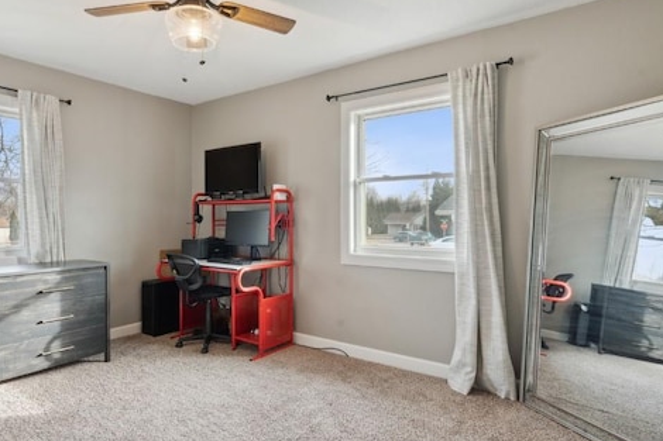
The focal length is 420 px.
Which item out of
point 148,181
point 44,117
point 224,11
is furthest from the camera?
point 148,181

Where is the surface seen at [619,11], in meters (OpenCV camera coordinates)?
(1.67, -1.23, 2.62)

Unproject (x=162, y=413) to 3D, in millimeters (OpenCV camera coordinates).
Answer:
(-1018, 1161, 2412)

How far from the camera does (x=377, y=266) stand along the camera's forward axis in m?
3.48

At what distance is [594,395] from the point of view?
97.5 inches

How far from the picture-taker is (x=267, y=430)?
2289mm

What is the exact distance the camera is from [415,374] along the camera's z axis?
3.25m

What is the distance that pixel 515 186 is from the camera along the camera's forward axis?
2933 mm

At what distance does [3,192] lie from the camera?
317 centimetres

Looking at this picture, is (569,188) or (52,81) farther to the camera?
(52,81)

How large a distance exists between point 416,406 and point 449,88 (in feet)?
7.21

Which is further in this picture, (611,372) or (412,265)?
(412,265)

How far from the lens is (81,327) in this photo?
3.08 metres

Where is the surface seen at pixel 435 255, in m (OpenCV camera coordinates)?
(0.78, 0.27, 3.31)

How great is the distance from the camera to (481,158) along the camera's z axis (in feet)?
9.57

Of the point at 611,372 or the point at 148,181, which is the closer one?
the point at 611,372

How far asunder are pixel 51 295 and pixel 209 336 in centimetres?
133

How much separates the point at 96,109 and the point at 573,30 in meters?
3.86

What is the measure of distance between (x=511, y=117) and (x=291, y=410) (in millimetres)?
2388

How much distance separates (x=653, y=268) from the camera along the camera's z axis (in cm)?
225

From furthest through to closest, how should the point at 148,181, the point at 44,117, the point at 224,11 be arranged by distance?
the point at 148,181
the point at 44,117
the point at 224,11

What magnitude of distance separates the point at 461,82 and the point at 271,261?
2.14 m

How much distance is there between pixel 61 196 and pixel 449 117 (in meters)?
3.28
